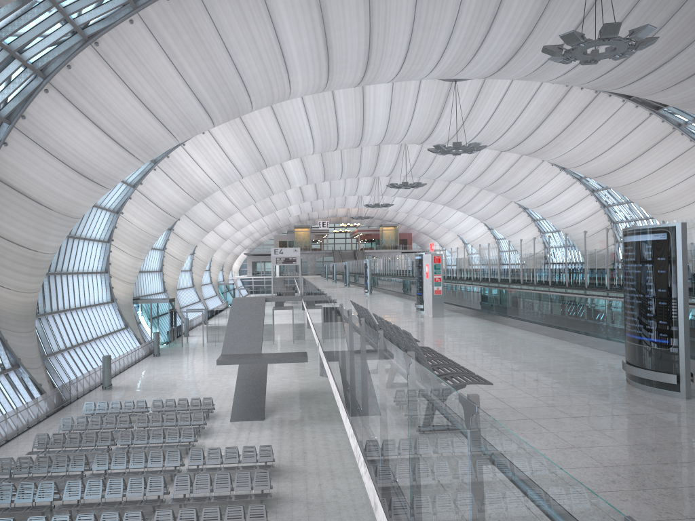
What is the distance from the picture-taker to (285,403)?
1136 inches

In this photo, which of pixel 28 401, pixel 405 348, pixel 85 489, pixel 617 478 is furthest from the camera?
pixel 28 401

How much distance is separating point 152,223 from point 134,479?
31.7 meters

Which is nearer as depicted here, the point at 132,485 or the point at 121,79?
the point at 132,485

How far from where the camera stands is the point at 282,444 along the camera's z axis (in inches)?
873

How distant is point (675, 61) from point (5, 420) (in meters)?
34.2

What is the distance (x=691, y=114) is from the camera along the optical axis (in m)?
42.1

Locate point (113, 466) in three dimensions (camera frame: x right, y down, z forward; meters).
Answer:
(-7.14, 6.29, 18.39)

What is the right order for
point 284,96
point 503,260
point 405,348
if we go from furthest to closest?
point 284,96 → point 503,260 → point 405,348

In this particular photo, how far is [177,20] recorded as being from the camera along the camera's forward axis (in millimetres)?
23375

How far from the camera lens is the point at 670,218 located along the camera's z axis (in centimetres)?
5143

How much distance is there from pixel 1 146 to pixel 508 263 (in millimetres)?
19956

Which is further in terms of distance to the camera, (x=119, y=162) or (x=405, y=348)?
(x=119, y=162)

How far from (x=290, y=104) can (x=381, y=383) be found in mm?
39940

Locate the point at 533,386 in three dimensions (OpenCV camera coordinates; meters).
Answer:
(2.23, 1.51, 7.23)

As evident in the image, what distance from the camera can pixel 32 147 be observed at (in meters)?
24.8

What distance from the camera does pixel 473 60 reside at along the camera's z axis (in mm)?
30738

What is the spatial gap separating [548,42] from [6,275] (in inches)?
1083

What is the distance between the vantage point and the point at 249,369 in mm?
29817

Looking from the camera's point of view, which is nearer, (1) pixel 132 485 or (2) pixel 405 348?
(2) pixel 405 348

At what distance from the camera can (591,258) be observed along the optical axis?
1361 cm

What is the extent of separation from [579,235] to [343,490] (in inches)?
382

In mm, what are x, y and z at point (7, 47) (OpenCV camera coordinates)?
(-11193, -7019, 19793)
